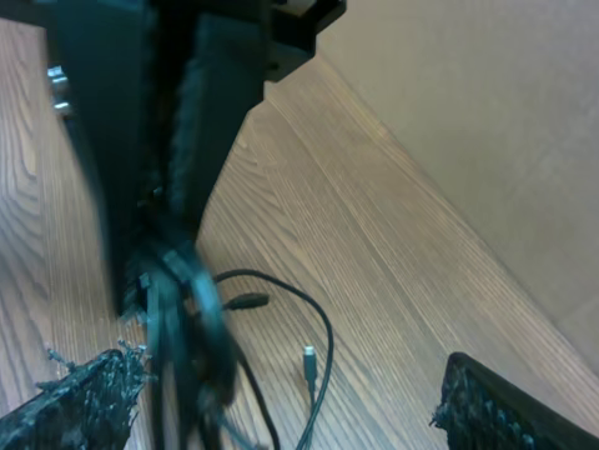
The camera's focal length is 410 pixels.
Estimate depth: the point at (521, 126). roughly 494 millimeters
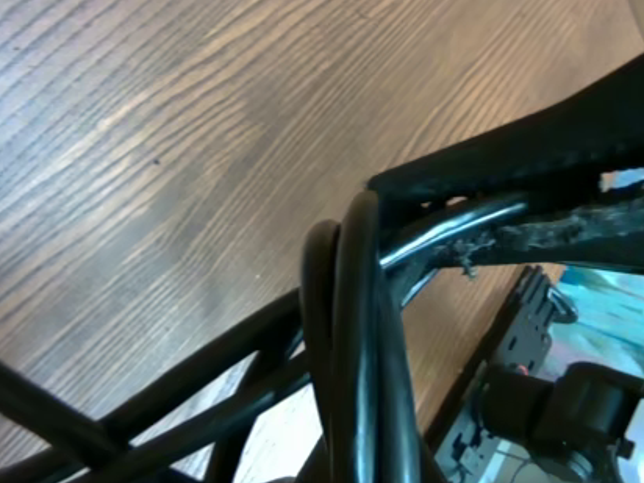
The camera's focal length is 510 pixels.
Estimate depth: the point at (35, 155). roughly 311 millimeters
